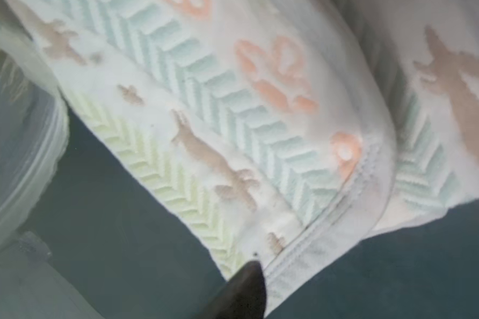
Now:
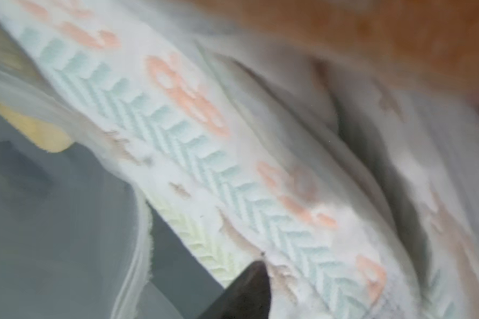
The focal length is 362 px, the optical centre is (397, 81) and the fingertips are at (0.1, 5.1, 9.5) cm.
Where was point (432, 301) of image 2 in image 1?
[412, 160]
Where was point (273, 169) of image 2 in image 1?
[255, 48]
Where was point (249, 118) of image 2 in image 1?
out of view
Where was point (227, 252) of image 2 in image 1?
[178, 166]
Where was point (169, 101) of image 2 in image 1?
out of view
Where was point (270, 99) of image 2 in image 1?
out of view
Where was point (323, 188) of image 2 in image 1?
[309, 60]
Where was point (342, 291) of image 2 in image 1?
[309, 186]
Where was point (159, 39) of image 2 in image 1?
out of view
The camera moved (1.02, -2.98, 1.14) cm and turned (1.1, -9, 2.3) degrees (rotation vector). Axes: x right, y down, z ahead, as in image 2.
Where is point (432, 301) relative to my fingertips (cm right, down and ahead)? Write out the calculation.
Match in image 1: (412, 160)
Lens distortion: small
With the camera's turn undone = (412, 160) rotated by (-1.1, 9, -2.3) degrees = (473, 167)
Shift in y = 167 - 301 = -134 px
Pixels from centre = 167 - 81 = 86 px
Depth = (focal length · move down - pixels from centre · move ahead) / shift = (362 · (-2.98) - 86 · 1.14) / (-134) = (-1078.76 - 98.04) / (-134) = -1176.8 / (-134) = 8.8 cm
Right of the camera ≈ 0.8 cm
Down from the camera ≈ 5.0 cm
Offset = (right, down, depth) - fingertips = (0.8, 5.0, 8.8) - (0.1, 5.1, 9.5) = (0.7, -0.1, -0.7) cm
Between the fingers? yes
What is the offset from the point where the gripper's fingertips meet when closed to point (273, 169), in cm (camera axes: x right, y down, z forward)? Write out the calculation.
Match in image 1: (255, 48)
Lens distortion: small
With the camera's turn undone = (255, 48) rotated by (-1.1, 9, -2.3) degrees = (316, 61)
Shift in y = 61 - 169 = -108 px
Pixels from centre = 61 - 81 = -20 px
Depth = (focal length · move down - pixels from centre · move ahead) / shift = (362 · (-2.98) - (-20) · 1.14) / (-108) = (-1078.76 - (-22.8)) / (-108) = -1055.96 / (-108) = 9.8 cm
Right of the camera ≈ -3.4 cm
Down from the camera ≈ 2.2 cm
Offset = (right, down, depth) - fingertips = (-3.4, 2.2, 9.8) - (0.1, 5.1, 9.5) = (-3.5, -2.9, 0.3) cm
Between the fingers? no
